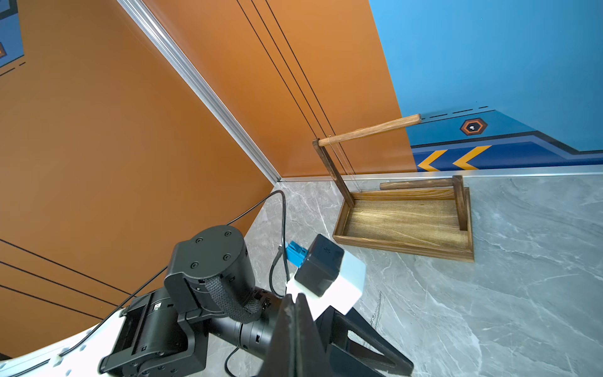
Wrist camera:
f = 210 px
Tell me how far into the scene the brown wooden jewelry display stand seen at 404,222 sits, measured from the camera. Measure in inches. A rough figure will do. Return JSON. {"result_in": 21}
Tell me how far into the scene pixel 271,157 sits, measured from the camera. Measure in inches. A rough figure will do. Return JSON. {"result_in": 38}
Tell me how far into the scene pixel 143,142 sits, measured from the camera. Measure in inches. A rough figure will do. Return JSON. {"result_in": 27}
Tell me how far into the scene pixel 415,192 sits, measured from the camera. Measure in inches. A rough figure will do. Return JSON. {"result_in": 22}
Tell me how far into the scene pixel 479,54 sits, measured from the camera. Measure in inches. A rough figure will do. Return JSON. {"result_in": 15}
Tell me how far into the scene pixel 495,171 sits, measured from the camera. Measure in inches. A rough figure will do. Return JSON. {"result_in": 20}
